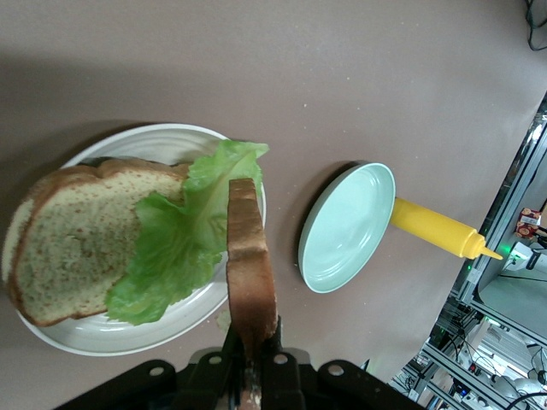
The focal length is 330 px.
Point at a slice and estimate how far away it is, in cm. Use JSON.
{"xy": [73, 232], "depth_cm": 19.3}
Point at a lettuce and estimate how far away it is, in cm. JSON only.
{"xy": [181, 243], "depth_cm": 24.4}
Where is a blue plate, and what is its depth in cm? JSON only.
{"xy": [348, 218], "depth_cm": 49.4}
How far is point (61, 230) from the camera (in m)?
0.188
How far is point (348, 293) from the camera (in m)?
0.626
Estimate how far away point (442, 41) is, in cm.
48.3
